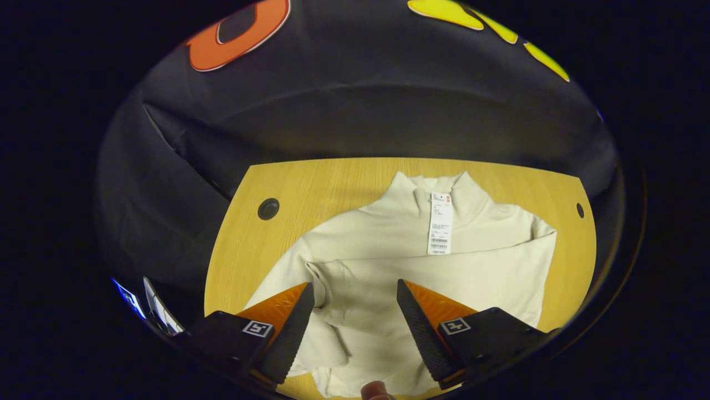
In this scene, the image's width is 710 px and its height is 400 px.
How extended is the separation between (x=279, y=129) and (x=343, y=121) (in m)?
0.15

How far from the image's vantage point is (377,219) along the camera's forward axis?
303 millimetres

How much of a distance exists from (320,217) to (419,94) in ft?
1.06

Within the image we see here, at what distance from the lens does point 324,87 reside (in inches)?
9.66

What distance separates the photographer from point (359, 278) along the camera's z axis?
0.807 ft

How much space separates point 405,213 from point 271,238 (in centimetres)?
26.7

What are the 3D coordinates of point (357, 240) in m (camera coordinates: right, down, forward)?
(0.003, 0.065, 0.285)

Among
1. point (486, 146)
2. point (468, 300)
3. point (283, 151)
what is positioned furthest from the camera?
point (283, 151)

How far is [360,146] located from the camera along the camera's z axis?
38.2 cm

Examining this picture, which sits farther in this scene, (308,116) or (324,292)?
(308,116)

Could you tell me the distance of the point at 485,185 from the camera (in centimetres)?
31.7

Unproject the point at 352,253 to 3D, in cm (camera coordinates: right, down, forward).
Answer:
(-0.5, 8.6, 27.3)

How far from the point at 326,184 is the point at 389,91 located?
0.823 ft

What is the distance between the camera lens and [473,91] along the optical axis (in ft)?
0.64

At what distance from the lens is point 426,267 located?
24.1cm

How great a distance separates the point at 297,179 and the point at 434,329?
1.349 ft

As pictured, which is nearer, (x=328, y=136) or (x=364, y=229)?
(x=364, y=229)

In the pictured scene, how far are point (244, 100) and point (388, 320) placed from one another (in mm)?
530

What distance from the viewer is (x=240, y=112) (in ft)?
0.93

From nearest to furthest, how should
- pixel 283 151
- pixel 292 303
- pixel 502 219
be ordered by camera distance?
pixel 292 303 → pixel 502 219 → pixel 283 151

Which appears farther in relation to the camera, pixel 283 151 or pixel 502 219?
pixel 283 151

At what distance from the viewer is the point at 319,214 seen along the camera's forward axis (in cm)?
34.0

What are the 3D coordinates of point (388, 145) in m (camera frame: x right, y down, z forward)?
(0.074, -0.151, 0.370)
